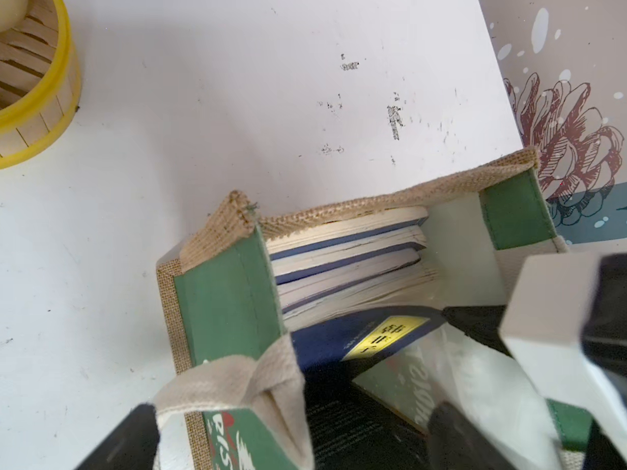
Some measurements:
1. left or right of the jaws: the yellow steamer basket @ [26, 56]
Left, that's it.
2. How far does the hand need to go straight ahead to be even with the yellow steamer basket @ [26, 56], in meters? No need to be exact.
The yellow steamer basket @ [26, 56]: 0.22 meters.
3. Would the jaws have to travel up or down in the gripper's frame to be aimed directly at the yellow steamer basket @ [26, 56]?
It's up in the gripper's frame.
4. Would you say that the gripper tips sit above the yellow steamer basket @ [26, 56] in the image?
No.
